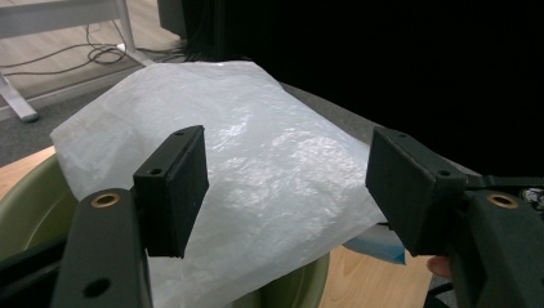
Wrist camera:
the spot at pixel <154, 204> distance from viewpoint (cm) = 7.8
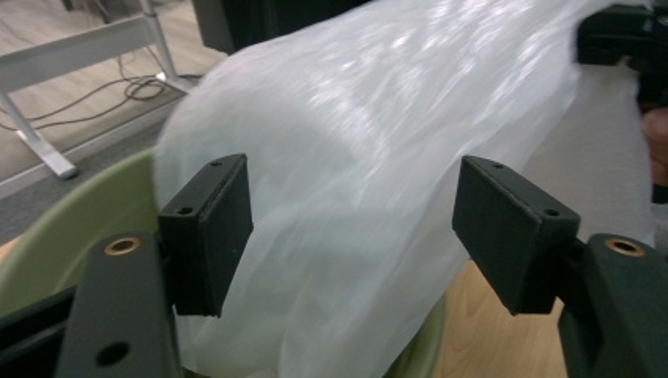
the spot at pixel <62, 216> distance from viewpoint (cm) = 19.3
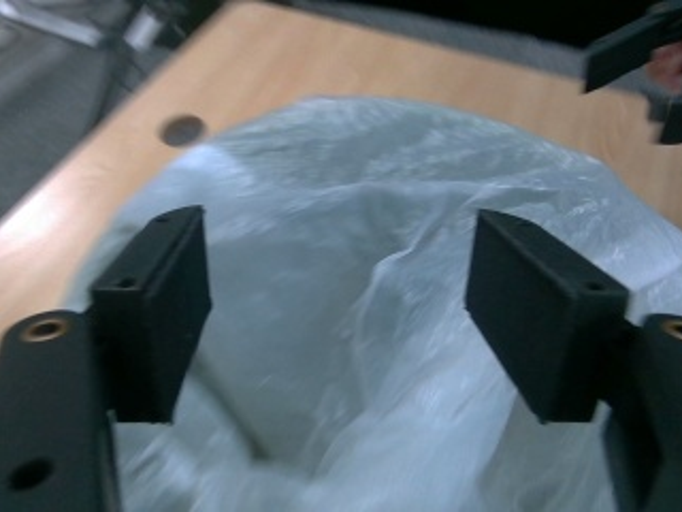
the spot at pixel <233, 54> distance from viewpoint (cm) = 54.9
